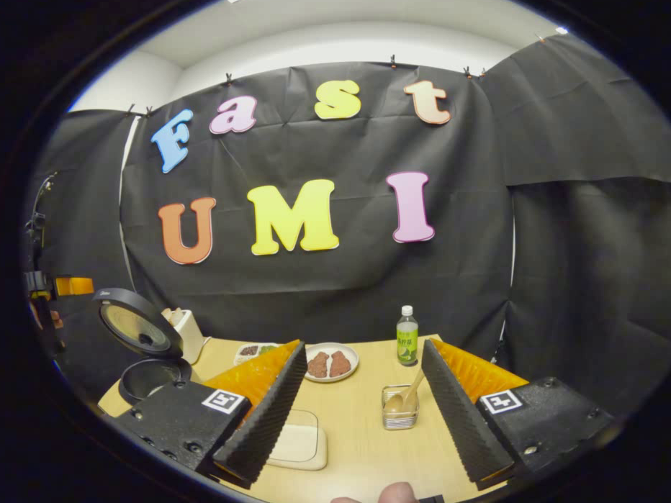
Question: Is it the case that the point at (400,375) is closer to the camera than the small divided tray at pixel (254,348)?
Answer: yes

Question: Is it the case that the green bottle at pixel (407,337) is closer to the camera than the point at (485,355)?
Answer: yes

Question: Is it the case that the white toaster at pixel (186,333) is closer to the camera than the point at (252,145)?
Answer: yes

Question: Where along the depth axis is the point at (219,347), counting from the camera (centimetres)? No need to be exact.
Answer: 77 cm from the camera.

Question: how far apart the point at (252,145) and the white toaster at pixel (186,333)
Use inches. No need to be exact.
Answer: About 35 in, straight-line.

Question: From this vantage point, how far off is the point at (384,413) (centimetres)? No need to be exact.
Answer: 36 cm from the camera.

